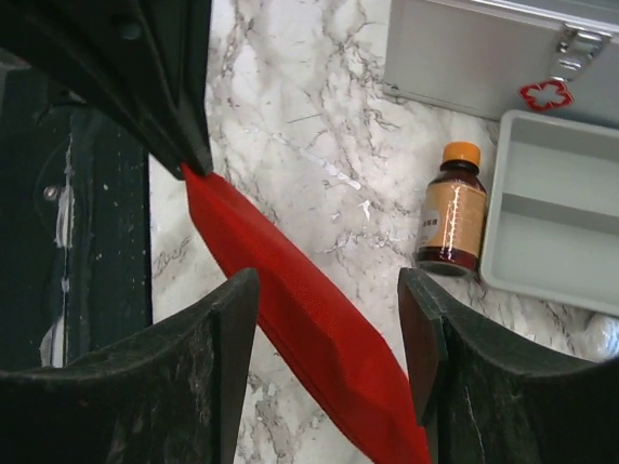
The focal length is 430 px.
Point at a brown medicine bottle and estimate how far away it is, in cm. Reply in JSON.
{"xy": [453, 215], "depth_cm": 29.6}
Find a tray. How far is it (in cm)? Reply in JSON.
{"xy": [584, 233], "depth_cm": 33.3}
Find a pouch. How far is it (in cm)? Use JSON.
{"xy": [315, 330], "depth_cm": 16.3}
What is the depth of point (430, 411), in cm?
9.7
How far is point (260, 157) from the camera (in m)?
0.362
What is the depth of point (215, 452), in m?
0.094
